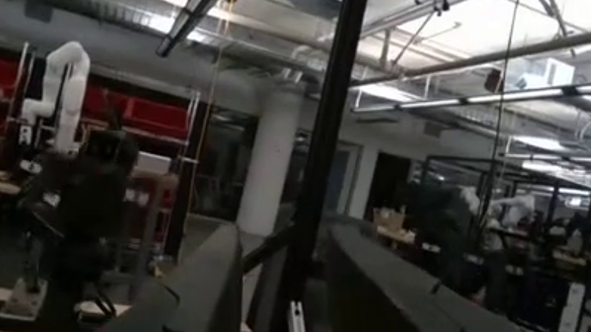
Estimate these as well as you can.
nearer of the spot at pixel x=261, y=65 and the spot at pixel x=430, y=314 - The spot at pixel x=430, y=314.
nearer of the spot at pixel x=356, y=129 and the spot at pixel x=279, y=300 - The spot at pixel x=279, y=300.
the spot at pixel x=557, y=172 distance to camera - 4.96 metres.
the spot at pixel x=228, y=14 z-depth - 4.46 metres.
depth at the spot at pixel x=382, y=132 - 5.02 metres.
